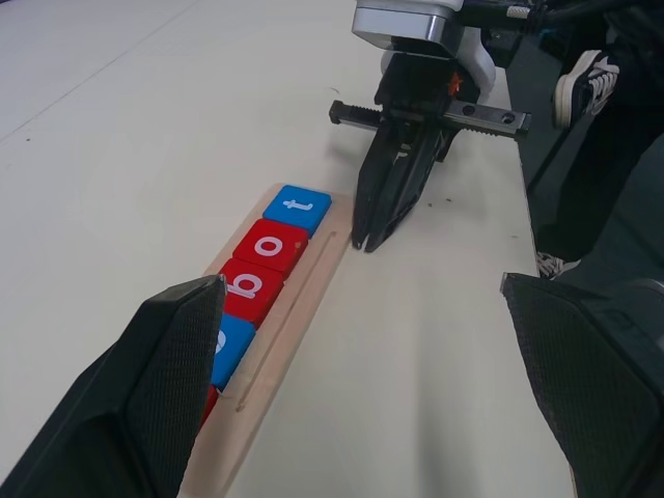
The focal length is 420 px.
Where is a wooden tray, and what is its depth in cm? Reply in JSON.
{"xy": [226, 435], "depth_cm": 15.3}
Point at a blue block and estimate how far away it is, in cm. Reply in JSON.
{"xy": [296, 206], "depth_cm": 23.1}
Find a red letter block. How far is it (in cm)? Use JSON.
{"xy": [273, 244], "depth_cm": 21.0}
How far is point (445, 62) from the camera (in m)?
0.207
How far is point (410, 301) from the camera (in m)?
0.203
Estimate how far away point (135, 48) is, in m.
0.436
